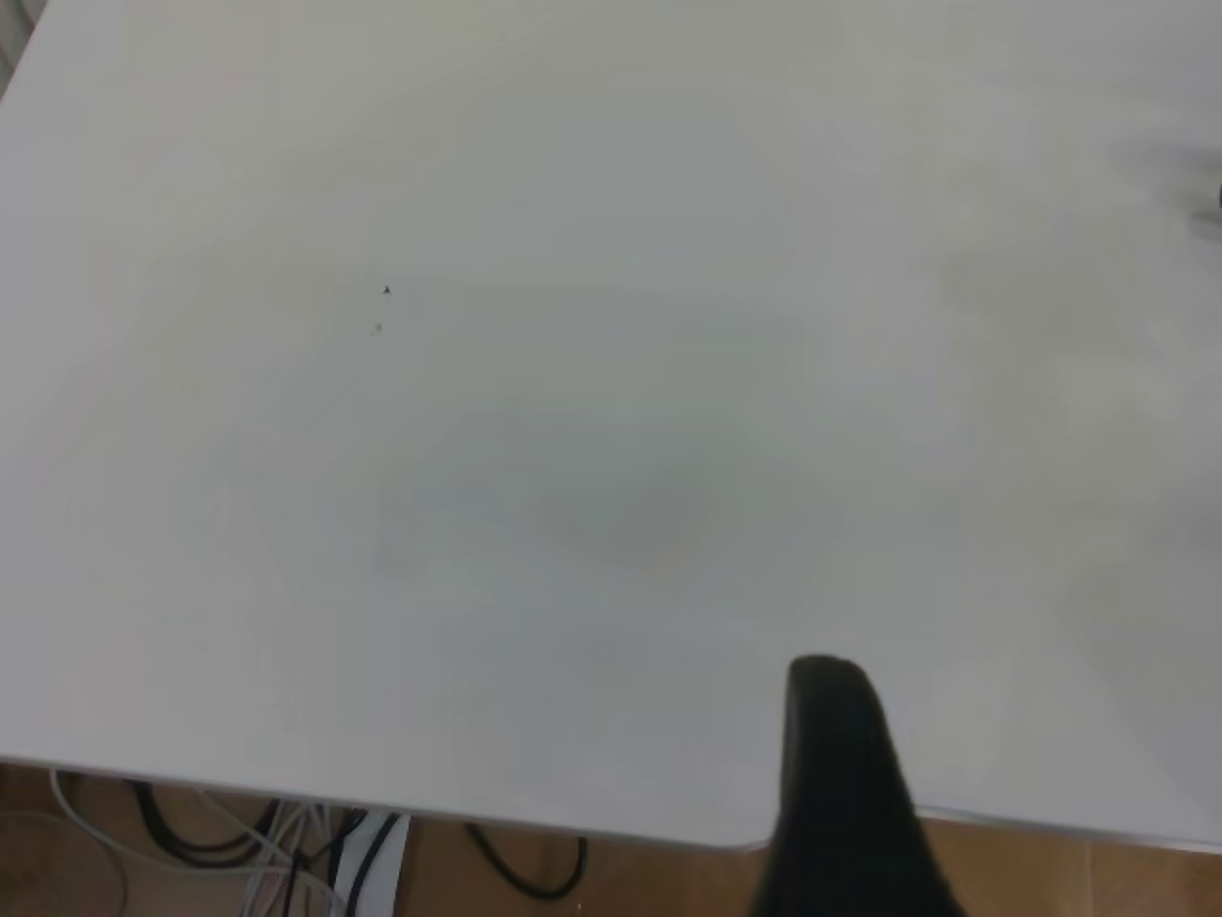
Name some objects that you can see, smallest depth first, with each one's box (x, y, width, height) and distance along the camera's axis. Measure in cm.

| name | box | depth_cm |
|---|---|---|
| white cable | [307, 804, 25, 40] | 137.9 |
| black cable | [130, 781, 149, 88] | 137.9 |
| white cable | [239, 804, 63, 113] | 138.0 |

